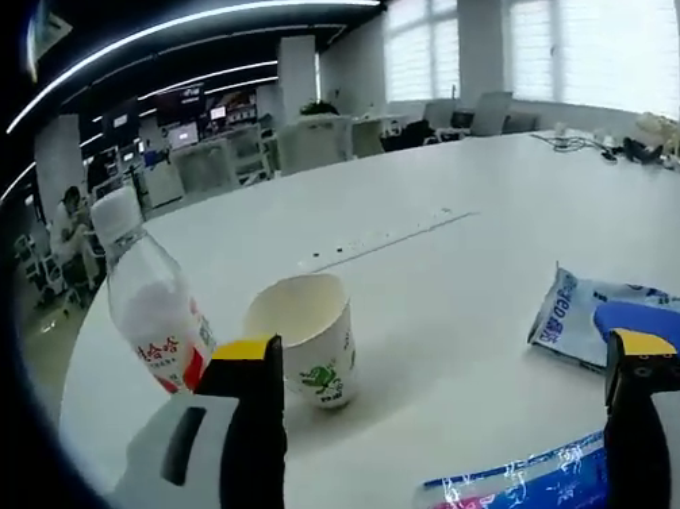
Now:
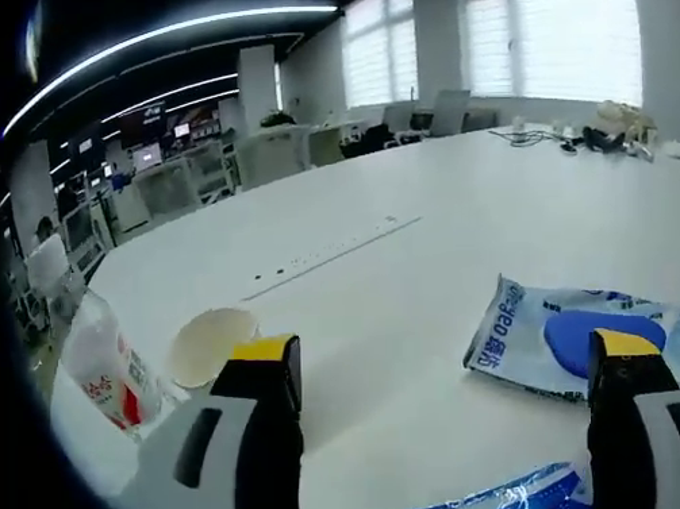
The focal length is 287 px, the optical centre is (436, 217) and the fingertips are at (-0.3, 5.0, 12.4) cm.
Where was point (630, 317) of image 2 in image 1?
[666, 312]
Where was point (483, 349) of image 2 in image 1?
[545, 327]
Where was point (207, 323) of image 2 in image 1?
[286, 292]
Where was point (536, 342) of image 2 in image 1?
[587, 324]
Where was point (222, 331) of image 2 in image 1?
[302, 300]
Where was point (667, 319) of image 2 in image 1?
out of view
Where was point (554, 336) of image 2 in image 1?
[602, 322]
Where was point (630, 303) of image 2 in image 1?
[667, 299]
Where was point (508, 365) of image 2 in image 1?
[566, 342]
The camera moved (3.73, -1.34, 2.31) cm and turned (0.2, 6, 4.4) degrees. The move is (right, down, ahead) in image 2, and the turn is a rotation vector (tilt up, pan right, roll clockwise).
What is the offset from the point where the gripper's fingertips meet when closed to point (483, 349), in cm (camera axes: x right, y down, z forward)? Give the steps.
Match in image 1: (545, 327)
Lens distortion: too large to triangulate
Estimated depth: about 19.4 cm
Right of the camera: about 3.5 cm
Down from the camera: about 9.8 cm
Offset = (right, down, depth) - fingertips = (3.5, 9.8, 19.4) - (-0.3, 5.0, 12.4) = (3.8, 4.8, 7.0) cm
Would closing now pinch that exact spot? no
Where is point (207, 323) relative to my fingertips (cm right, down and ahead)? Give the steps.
Match in image 1: (286, 292)
Lens distortion: too large to triangulate
Estimated depth: about 13.8 cm
Right of the camera: about -15.6 cm
Down from the camera: about 7.2 cm
Offset = (right, down, depth) - fingertips = (-15.6, 7.2, 13.8) - (-0.3, 5.0, 12.4) = (-15.3, 2.2, 1.4) cm
Would closing now pinch that exact spot? no
